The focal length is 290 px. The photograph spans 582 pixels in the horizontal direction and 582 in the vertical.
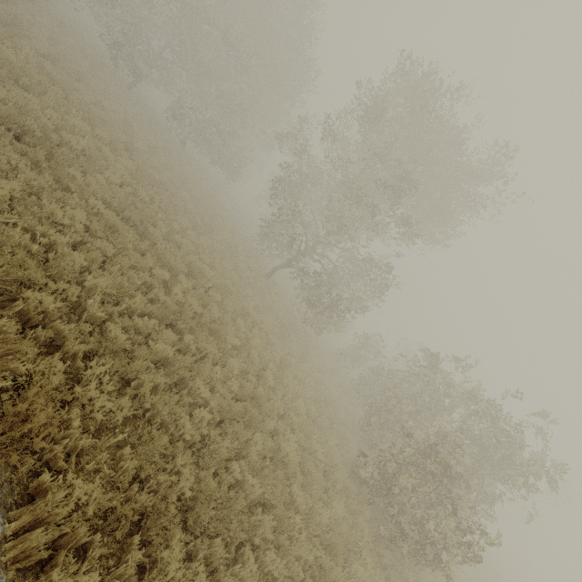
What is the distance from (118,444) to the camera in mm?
4695

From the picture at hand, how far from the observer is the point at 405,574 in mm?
9258

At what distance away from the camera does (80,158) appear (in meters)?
9.44

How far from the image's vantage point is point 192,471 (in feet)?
15.9

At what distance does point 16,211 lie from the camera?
5.79m

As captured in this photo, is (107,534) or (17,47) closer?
(107,534)

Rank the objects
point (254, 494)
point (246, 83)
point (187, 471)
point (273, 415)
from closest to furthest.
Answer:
point (187, 471) < point (254, 494) < point (273, 415) < point (246, 83)

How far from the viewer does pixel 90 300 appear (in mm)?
5645

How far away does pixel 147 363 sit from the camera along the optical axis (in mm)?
6113

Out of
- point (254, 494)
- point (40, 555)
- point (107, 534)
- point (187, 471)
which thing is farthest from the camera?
point (254, 494)

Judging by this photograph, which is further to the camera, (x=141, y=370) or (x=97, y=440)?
(x=141, y=370)

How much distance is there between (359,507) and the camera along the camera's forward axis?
9969 millimetres

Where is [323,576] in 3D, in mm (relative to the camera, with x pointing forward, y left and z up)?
(6176, -685, -6050)

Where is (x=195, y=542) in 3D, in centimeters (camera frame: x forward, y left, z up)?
(457, 149, -395)

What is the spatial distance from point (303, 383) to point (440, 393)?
727cm

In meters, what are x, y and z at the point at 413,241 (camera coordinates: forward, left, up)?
(15.28, -6.42, 2.60)

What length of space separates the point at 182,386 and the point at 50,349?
276cm

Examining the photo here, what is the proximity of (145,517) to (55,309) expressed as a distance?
341cm

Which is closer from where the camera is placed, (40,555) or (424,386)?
(40,555)

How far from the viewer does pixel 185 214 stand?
51.6ft

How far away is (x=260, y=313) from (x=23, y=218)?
10.3 m

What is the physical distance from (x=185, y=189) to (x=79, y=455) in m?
18.2

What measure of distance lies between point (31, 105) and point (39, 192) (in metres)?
3.64
